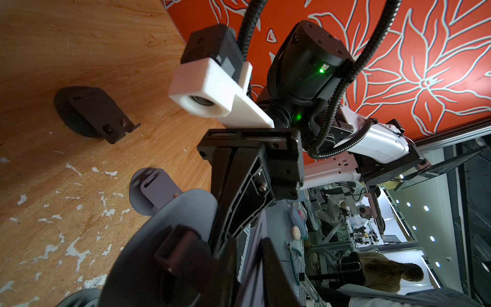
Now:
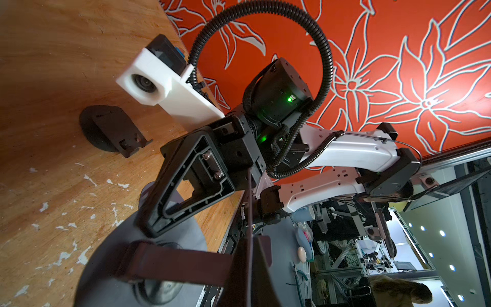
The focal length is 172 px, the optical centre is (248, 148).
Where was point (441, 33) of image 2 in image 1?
[447, 6]
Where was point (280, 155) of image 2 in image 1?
moved
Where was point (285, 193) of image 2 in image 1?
hidden
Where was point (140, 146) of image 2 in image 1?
[126, 131]
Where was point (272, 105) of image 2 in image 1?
moved
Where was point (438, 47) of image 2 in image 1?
[443, 22]
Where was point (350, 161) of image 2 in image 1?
moved
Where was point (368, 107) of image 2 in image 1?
[366, 87]
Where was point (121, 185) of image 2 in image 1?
[109, 172]
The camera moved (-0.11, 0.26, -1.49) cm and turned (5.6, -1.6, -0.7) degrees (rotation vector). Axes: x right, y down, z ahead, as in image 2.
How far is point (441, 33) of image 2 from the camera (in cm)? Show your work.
Match in image 1: (447, 6)
Lens distortion: small, but non-square pixels can throw off triangulation
Estimated depth ≈ 49.6 cm
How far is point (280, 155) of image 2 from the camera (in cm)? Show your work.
Match in image 1: it moved, so can't triangulate
Estimated depth ≈ 23.7 cm
